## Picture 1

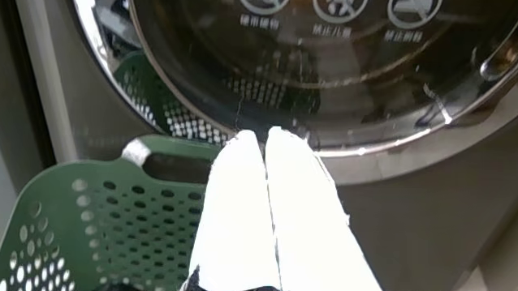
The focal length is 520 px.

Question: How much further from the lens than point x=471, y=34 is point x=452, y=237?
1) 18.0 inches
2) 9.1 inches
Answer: 2

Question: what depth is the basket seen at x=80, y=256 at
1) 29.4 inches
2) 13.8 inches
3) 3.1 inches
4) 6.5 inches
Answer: 1

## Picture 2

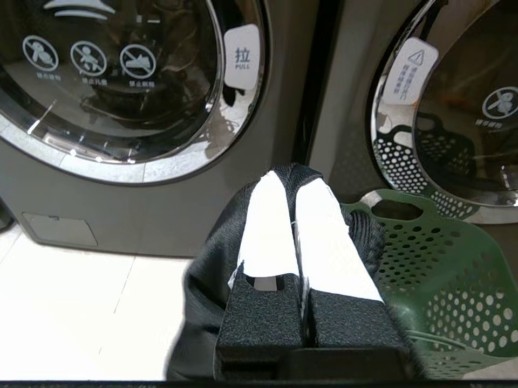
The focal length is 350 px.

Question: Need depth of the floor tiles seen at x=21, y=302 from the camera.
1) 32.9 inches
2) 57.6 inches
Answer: 1

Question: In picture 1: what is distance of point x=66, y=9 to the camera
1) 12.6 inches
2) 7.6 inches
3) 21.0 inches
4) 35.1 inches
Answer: 3

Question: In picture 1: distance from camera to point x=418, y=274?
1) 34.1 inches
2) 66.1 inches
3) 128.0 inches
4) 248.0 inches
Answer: 1

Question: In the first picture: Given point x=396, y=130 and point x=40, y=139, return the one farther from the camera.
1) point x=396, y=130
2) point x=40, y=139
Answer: 2

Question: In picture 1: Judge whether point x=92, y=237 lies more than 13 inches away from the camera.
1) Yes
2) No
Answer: 1

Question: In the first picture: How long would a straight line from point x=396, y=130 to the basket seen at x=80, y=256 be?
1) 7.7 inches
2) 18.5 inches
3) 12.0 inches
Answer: 2

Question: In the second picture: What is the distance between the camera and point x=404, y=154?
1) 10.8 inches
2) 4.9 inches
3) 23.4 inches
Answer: 3

